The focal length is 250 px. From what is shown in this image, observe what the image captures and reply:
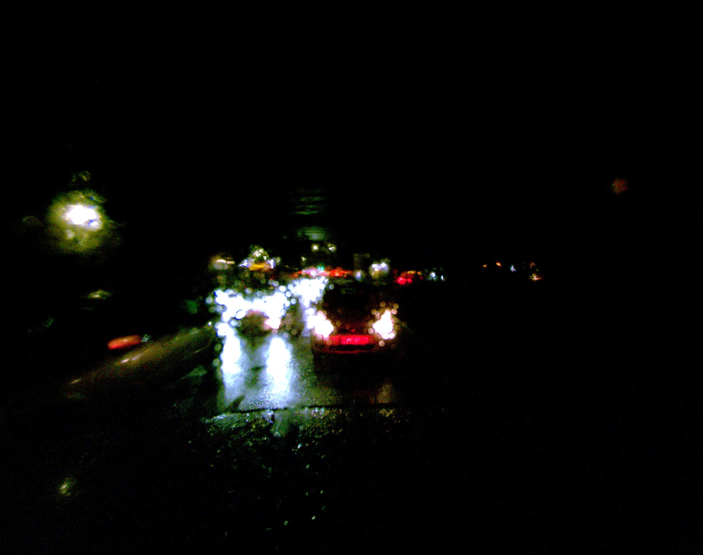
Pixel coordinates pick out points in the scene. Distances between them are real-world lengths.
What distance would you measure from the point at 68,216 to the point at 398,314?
1446cm

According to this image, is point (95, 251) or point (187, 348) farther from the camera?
point (95, 251)

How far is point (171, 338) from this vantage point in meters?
3.38

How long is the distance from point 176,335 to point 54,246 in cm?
1176

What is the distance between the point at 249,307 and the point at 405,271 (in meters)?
66.9

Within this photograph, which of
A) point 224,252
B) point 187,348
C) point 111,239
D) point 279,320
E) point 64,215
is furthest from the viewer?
point 224,252

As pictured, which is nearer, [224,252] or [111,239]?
[111,239]

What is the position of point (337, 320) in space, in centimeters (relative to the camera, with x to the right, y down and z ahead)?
(-29, 78, 479)

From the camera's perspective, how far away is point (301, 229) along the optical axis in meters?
17.7

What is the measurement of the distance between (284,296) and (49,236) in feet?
31.7

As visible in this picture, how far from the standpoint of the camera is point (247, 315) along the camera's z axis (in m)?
8.09

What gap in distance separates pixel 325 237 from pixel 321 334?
683 inches

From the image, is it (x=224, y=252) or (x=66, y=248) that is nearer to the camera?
(x=66, y=248)

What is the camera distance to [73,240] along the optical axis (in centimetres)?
1065

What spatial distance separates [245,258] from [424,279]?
5353 centimetres

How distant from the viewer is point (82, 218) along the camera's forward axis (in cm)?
1103

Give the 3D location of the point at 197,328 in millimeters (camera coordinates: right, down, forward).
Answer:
(-2544, 784, 4041)

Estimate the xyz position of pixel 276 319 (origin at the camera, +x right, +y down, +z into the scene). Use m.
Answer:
(-2.60, 1.31, 8.38)

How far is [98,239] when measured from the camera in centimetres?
1168

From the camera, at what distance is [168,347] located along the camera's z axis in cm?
320

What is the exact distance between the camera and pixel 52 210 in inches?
389

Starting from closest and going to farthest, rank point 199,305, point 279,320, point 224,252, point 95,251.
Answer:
point 199,305 → point 279,320 → point 95,251 → point 224,252

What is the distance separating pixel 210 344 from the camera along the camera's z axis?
4150 millimetres
